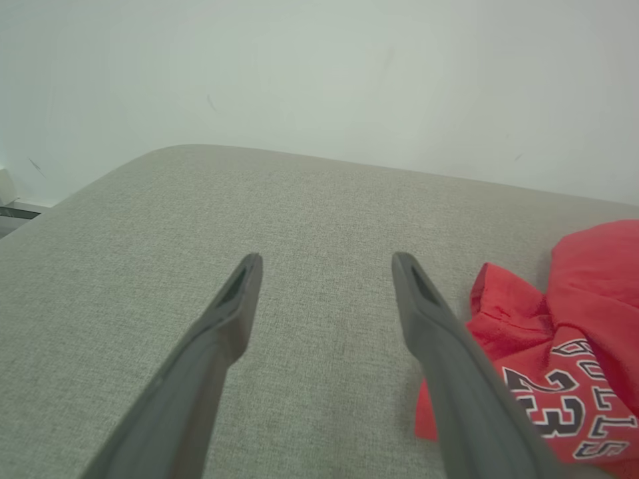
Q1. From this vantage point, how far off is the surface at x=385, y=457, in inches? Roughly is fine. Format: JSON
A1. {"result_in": 6}

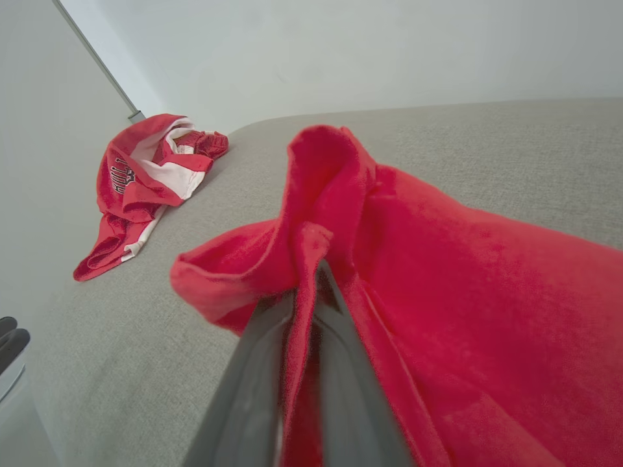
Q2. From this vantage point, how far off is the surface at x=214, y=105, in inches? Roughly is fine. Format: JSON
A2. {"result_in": 34}

